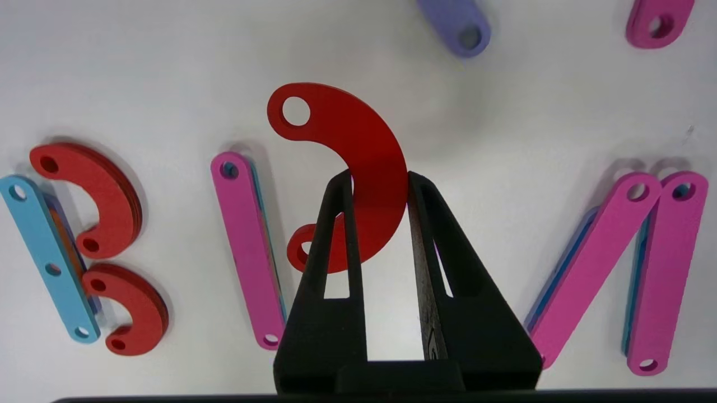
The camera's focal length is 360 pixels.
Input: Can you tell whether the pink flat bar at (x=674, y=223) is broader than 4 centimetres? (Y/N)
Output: N
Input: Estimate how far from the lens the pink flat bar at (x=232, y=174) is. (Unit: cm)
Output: 18.9 centimetres
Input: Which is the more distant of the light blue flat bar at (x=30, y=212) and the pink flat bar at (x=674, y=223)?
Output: The light blue flat bar
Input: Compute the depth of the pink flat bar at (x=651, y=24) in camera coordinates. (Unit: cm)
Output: 14.7 centimetres
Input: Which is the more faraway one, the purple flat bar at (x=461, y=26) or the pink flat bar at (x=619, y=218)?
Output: The pink flat bar
